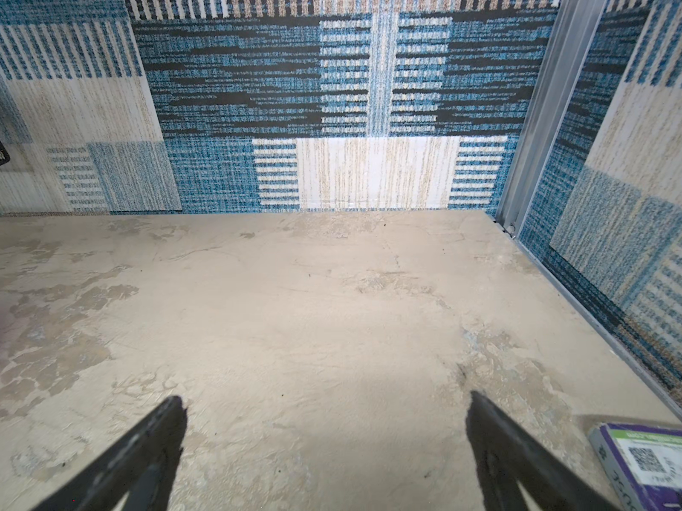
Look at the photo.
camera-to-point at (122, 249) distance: 15 inches
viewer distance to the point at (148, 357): 10 inches
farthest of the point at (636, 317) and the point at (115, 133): The point at (115, 133)
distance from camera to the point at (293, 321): 11 inches
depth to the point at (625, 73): 13 inches
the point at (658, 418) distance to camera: 9 inches
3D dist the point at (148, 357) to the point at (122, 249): 8 inches
